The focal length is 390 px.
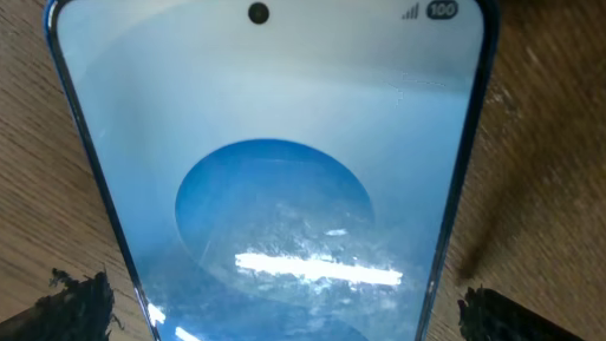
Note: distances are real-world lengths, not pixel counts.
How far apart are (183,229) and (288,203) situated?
28mm

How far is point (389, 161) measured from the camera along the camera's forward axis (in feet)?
0.265

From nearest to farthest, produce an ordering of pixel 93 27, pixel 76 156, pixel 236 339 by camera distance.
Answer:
pixel 93 27 → pixel 76 156 → pixel 236 339

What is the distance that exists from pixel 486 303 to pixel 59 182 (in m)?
0.108

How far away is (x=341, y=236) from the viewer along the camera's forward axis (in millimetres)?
92

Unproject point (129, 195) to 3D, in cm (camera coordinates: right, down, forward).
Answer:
(-4.1, 0.6, 8.9)

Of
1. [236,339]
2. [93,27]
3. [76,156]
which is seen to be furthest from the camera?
[236,339]

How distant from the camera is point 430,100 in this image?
0.074m

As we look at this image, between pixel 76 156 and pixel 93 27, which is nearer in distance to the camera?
pixel 93 27

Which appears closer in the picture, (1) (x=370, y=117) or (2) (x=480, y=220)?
(1) (x=370, y=117)

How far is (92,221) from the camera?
103 millimetres

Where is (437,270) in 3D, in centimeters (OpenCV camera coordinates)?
(3.4, 2.6, 9.8)

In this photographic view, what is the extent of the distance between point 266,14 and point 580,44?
0.199 feet

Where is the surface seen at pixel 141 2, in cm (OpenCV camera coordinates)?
(-2.9, -3.0, 6.7)

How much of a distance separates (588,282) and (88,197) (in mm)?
138

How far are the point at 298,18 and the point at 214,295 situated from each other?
7.6 cm

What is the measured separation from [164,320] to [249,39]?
87mm

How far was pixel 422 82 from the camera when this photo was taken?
0.072 m

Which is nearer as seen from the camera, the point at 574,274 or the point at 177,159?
the point at 177,159

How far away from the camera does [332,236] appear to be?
0.092m

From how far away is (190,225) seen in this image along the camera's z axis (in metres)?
0.093

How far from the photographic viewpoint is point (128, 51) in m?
0.071

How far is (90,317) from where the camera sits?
88 millimetres
